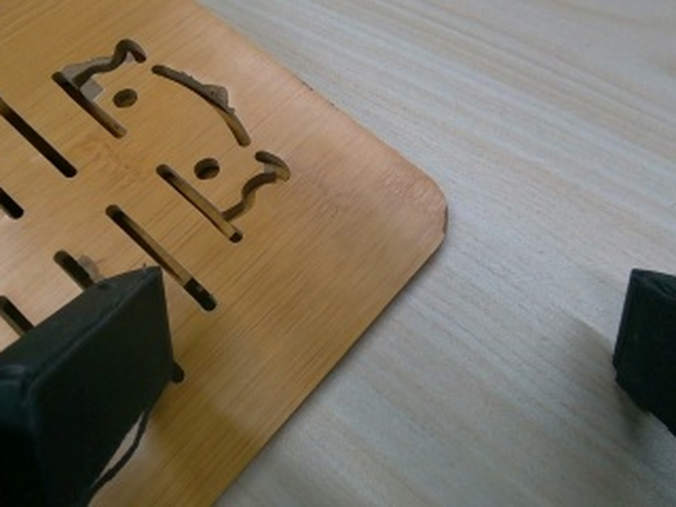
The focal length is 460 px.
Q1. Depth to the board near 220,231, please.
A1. 10.9 centimetres

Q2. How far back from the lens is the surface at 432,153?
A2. 12.8 centimetres

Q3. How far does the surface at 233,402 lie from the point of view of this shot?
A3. 9.7 centimetres

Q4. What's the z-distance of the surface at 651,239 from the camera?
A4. 10.9 centimetres

